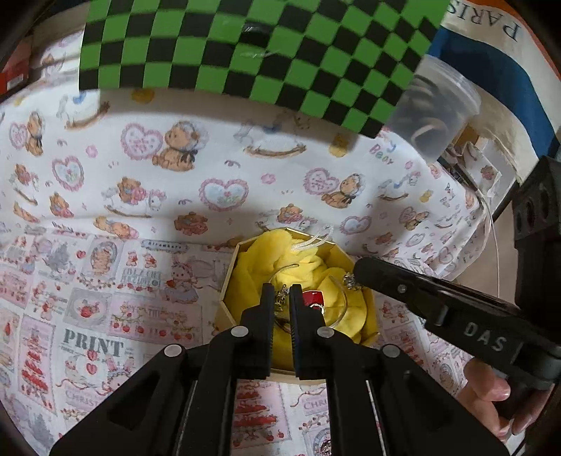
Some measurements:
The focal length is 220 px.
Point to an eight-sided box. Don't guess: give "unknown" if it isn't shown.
[230, 281]

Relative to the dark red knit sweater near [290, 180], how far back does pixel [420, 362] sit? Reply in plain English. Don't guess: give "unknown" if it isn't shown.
unknown

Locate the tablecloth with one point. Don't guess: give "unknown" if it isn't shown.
[140, 182]

